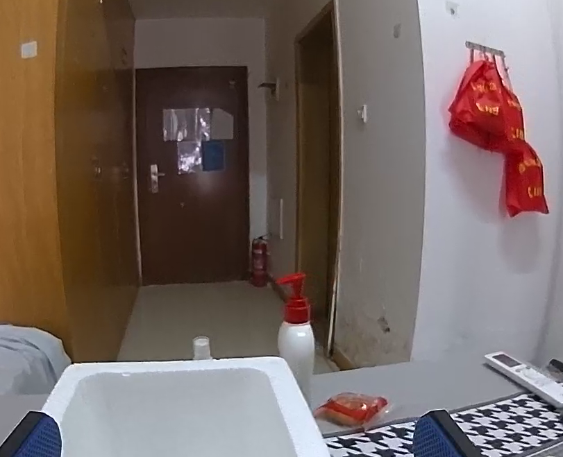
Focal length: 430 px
[request] What's the depth of pixel [123, 3] in this frame?
A) 2.8 meters B) 5.3 meters
[reply] A) 2.8 meters
[request] What depth would a depth sensor at the camera report for pixel [493, 21]?
A) 1.5 meters B) 1.0 meters C) 2.2 meters D) 0.6 meters
[reply] A) 1.5 meters
[request] What's the length of the vector from pixel [112, 102] to pixel [123, 3]?
A) 1.0 meters B) 1.6 meters C) 0.6 meters D) 0.4 meters
[reply] A) 1.0 meters
